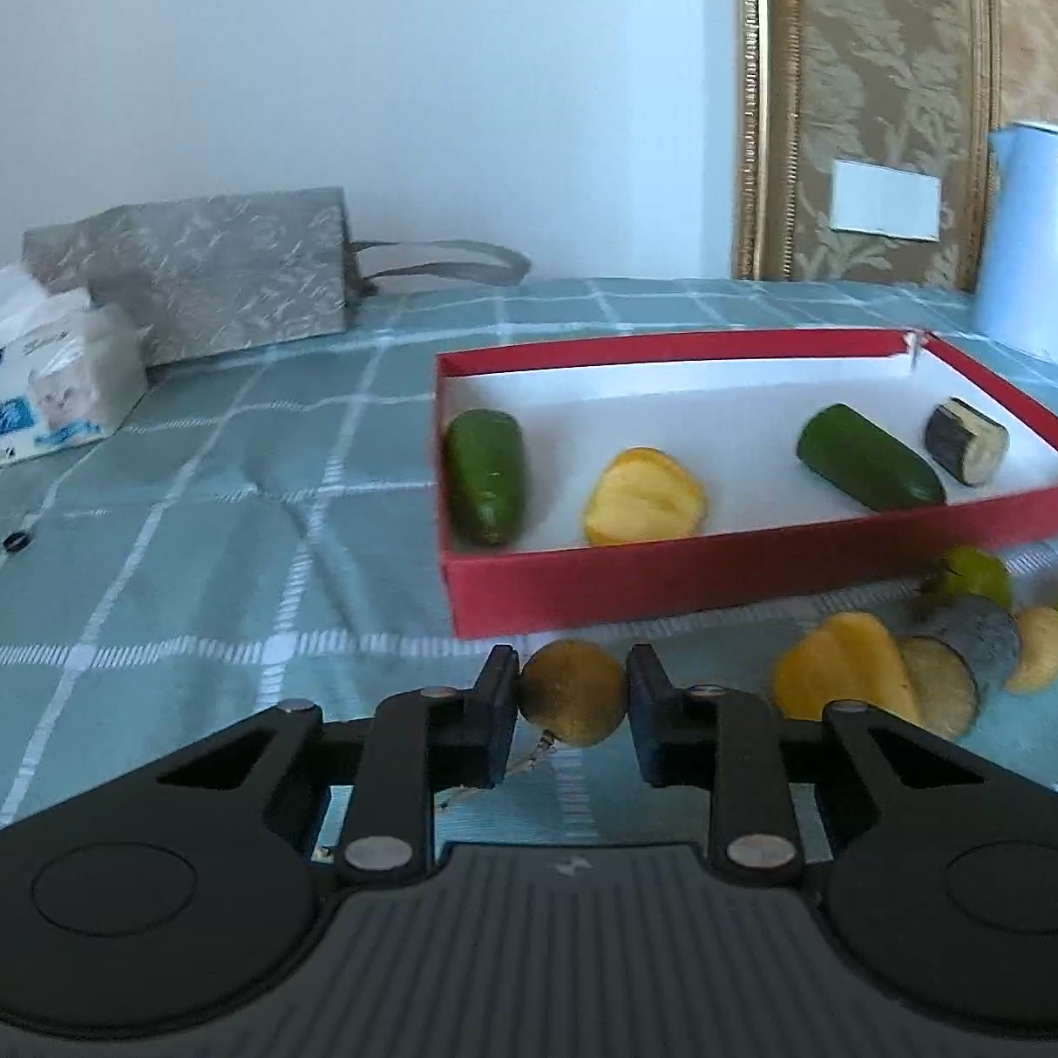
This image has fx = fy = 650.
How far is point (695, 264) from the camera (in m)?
0.810
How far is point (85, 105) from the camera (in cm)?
53.4
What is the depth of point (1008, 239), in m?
0.490
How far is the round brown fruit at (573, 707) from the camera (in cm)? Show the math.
True size ≈ 2.4 cm
Endpoints: (567, 639), (578, 748)
Apparent size = √((578 − 567)² + (748 − 639)²) = 110 px
Depth = focal length × true size / apparent size = 650 × 2.4 / 110 = 14.2 cm
